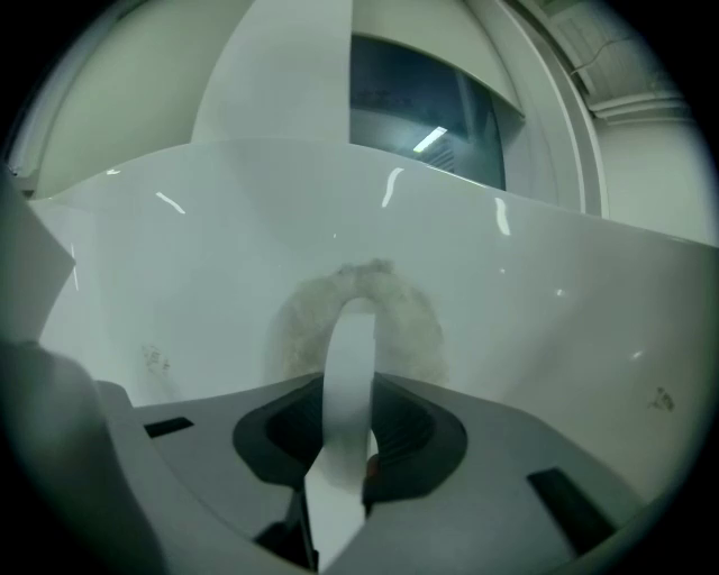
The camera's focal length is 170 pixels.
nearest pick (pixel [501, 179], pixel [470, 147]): Pixel [501, 179].
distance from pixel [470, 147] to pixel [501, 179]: 0.303 m.
